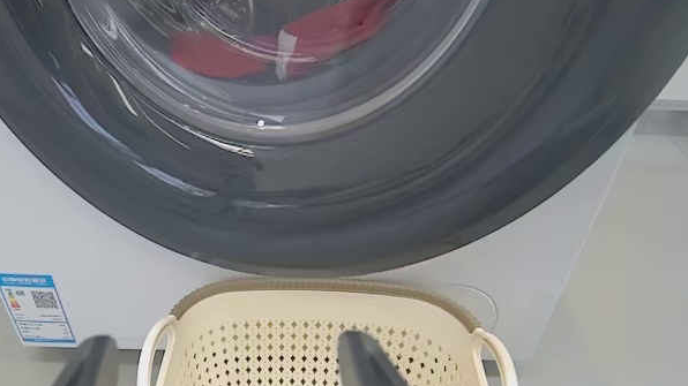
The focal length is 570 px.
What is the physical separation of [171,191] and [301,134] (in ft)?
0.356

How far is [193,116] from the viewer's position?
429 millimetres

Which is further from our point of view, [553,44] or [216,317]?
[216,317]

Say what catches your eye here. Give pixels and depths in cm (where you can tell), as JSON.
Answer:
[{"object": "blue label sticker", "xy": [35, 304], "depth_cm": 52.3}, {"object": "washing machine door", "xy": [577, 76]}]

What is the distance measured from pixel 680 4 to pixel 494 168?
0.124m

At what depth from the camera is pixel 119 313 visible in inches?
21.26

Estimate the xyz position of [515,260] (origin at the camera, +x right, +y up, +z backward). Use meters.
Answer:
(0.149, -0.062, -0.536)

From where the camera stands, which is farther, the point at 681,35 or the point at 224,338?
the point at 224,338

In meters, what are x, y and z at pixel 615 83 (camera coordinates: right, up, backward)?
(0.145, 0.057, -0.355)

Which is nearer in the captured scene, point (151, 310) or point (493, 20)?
point (493, 20)

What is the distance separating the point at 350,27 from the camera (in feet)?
1.462

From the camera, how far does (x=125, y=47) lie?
415 millimetres

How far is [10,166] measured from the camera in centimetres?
44.4

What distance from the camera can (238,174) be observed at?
1.425 ft

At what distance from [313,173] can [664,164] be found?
919 millimetres

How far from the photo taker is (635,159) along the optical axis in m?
1.135

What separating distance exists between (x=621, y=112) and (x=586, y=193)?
0.154 meters

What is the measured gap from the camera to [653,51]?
13.50 inches
